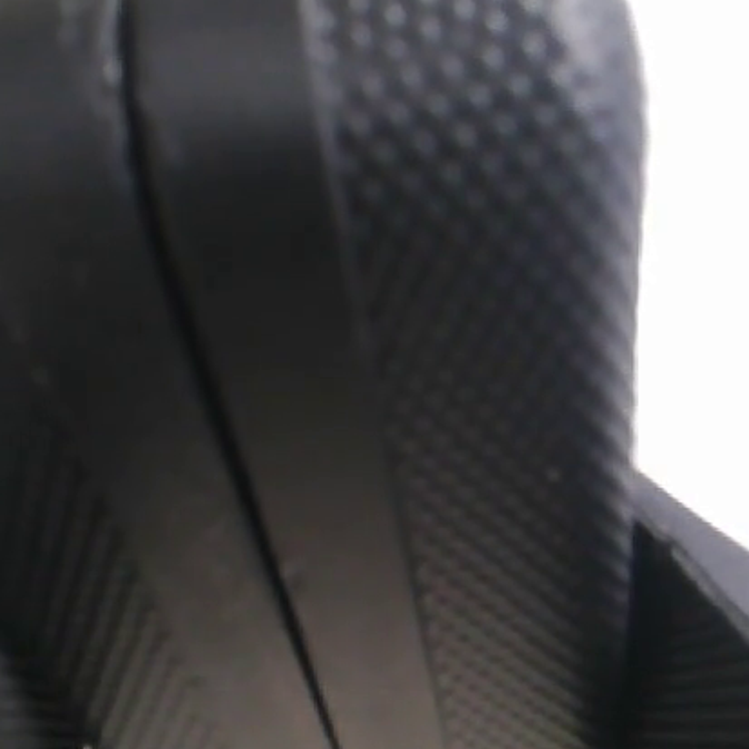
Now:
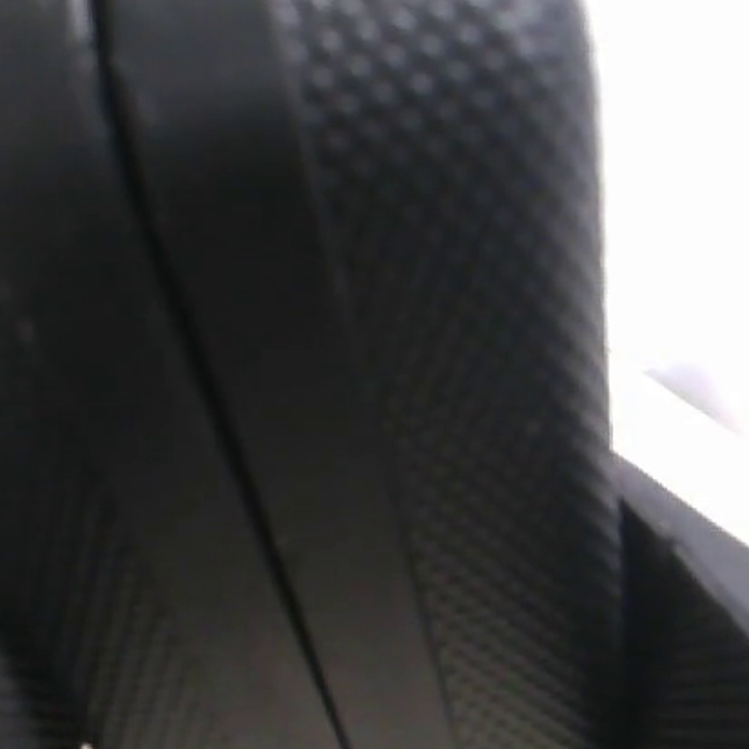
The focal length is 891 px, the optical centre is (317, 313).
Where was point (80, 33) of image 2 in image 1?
moved
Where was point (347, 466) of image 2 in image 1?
moved
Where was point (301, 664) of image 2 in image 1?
on the gripper
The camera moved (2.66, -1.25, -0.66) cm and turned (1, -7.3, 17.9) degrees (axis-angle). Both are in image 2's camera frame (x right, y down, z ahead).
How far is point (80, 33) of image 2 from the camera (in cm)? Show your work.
In image 1: it moved, so can't triangulate
Depth by eye ≈ 5.3 cm
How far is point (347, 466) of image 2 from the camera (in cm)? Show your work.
In image 1: it moved, so can't triangulate
Depth by eye ≈ 6.8 cm
